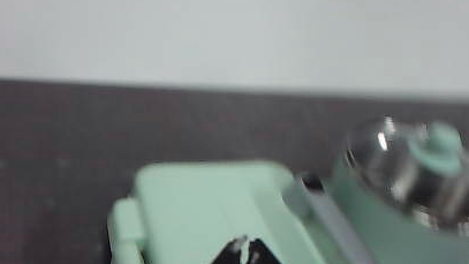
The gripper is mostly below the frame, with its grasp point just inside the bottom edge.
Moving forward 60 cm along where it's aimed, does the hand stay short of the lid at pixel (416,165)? Nope.
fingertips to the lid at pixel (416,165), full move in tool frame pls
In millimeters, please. Right: 157 mm, down: 127 mm and forward: 337 mm.
